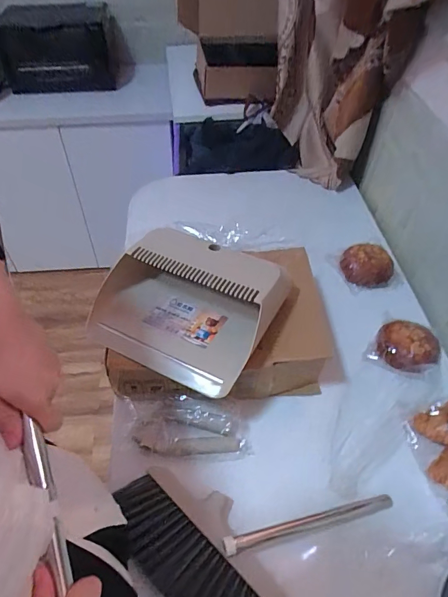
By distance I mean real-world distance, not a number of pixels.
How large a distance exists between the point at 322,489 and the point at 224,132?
1.016 meters

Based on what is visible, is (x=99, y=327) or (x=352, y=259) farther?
(x=352, y=259)

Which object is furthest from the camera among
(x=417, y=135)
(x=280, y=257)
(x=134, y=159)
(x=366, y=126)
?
(x=134, y=159)

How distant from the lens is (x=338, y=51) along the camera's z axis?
980 mm

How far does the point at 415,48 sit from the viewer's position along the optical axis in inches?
34.01

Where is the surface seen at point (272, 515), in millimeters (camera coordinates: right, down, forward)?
(69, 314, 539)

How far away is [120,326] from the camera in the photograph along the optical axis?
61.5cm

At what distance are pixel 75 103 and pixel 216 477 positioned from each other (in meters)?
1.293

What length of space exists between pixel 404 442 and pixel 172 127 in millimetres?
1112

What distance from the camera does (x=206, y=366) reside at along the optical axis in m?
0.565

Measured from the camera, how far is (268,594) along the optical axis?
447 mm

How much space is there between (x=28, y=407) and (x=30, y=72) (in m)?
1.415

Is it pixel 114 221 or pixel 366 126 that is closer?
pixel 366 126

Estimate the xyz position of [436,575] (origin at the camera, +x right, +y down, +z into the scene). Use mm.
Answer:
(264, 348, 475)

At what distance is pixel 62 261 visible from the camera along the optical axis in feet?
5.615

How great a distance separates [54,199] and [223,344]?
1.210 m

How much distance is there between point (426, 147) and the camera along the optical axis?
892mm

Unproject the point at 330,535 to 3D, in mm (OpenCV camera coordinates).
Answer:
(142, 319, 503)

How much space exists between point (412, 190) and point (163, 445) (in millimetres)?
783

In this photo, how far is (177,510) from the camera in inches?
19.77

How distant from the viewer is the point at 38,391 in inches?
12.42

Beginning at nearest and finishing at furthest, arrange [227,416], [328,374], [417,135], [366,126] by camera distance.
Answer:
[227,416] → [328,374] → [417,135] → [366,126]

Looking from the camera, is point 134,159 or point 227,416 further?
point 134,159
